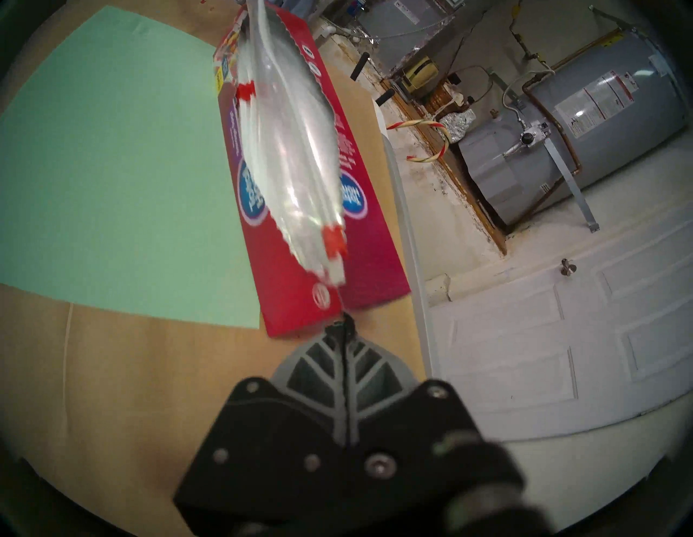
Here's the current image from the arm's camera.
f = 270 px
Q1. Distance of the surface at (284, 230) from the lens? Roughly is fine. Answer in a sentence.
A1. Seen from the camera, the surface at (284, 230) lies at a depth of 14 cm.

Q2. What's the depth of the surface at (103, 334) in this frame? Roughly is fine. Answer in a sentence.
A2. The camera is separated from the surface at (103, 334) by 11 cm.

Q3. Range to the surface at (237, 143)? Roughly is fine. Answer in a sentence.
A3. The camera's distance to the surface at (237, 143) comes out to 19 cm.

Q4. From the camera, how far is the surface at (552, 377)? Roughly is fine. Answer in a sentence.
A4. The camera is separated from the surface at (552, 377) by 78 cm.

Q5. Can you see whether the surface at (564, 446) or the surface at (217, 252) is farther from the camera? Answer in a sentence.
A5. Given the surface at (564, 446) and the surface at (217, 252), the farther one from the lens is the surface at (564, 446).

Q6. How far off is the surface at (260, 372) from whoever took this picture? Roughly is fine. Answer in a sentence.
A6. Looking through the camera, the surface at (260, 372) is about 16 cm away.

